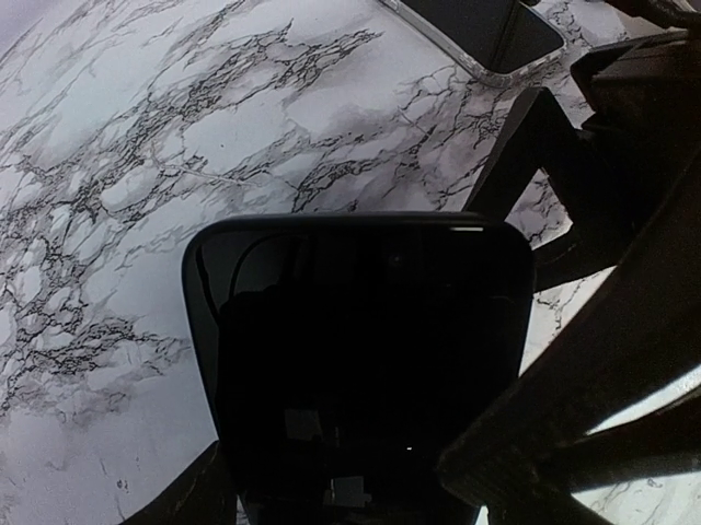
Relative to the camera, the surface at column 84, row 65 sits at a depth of 8.0 in.
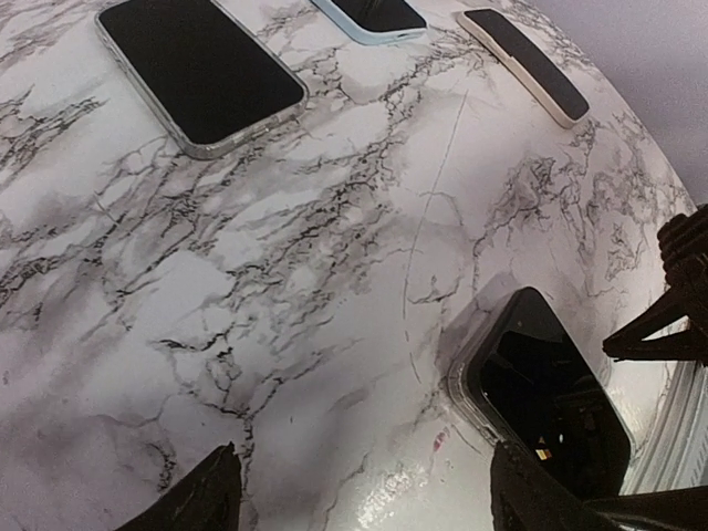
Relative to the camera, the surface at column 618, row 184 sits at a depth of 11.5 in.
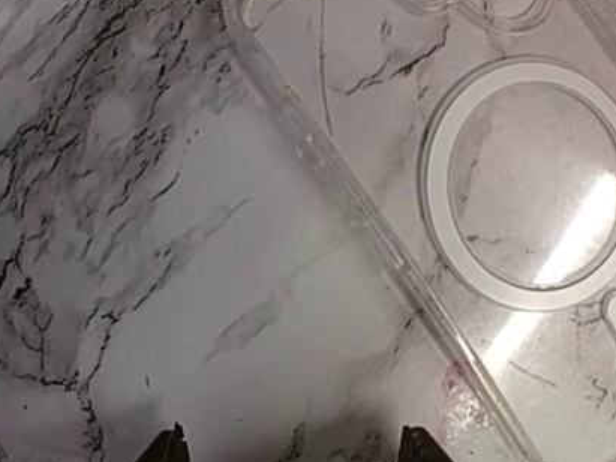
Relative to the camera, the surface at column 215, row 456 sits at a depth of 4.1 in.
